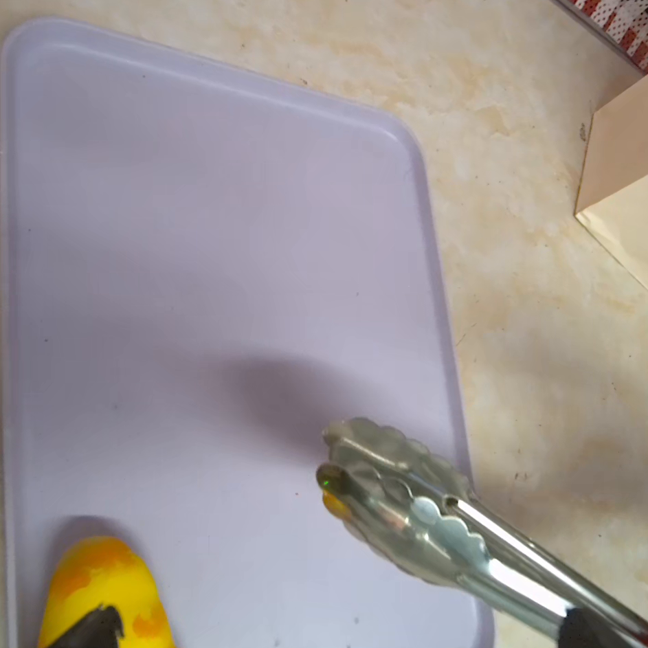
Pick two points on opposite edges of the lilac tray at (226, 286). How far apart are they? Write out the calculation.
Actual size ≈ 27.2 cm
Opposite edges: (4, 406), (459, 396)
Apparent size = √((459 − 4)² + (406 − 396)²) = 455 px
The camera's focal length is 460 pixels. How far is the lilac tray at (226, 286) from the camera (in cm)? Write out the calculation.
Depth = focal length × actual size / apparent size = 460 × 27.2 / 455 = 27.5 cm
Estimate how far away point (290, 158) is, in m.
0.310
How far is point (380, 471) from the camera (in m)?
0.180
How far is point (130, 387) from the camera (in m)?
0.237
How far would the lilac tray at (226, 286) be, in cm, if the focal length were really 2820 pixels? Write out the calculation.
Depth = focal length × actual size / apparent size = 2820 × 27.2 / 455 = 168.6 cm
